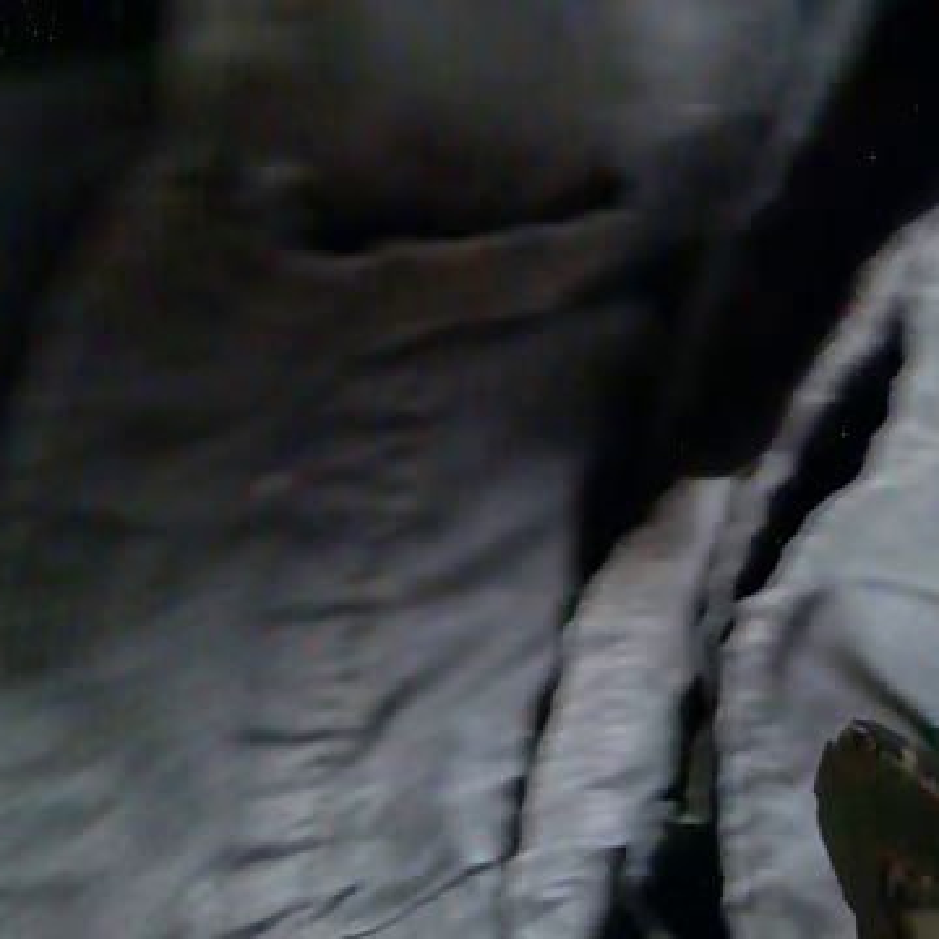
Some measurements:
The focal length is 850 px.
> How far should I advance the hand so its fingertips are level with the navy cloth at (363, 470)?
2.2 cm.
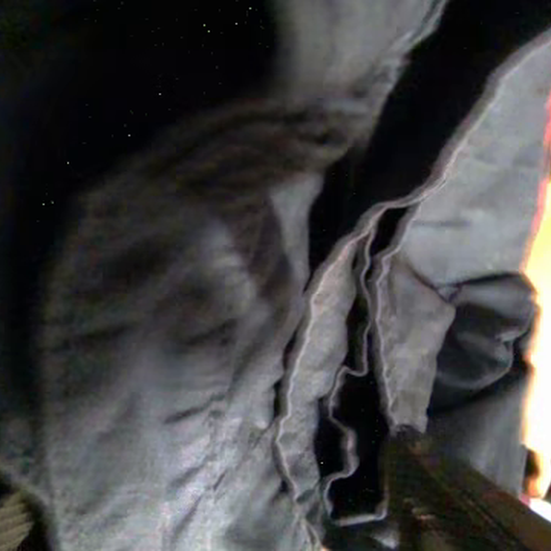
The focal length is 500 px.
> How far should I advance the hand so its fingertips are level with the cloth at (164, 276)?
1.8 cm.
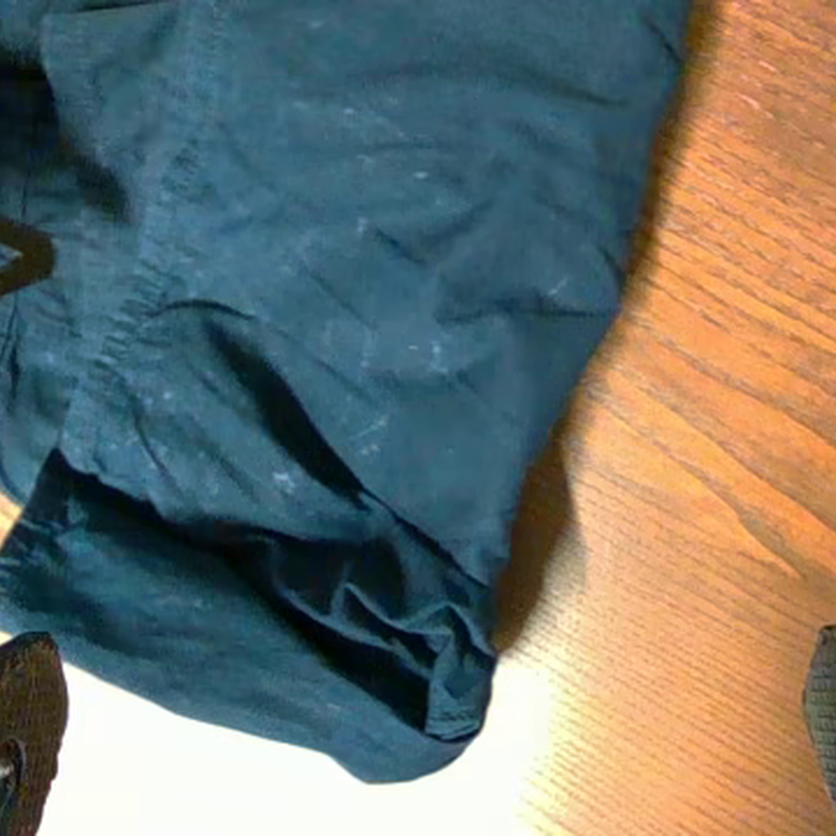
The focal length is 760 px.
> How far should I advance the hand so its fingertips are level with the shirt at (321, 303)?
21.8 cm.
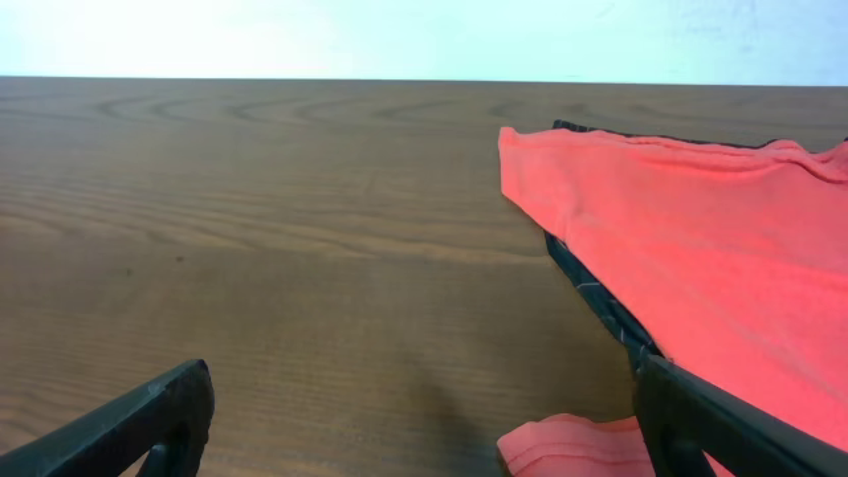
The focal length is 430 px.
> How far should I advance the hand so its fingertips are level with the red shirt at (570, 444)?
7.6 cm.
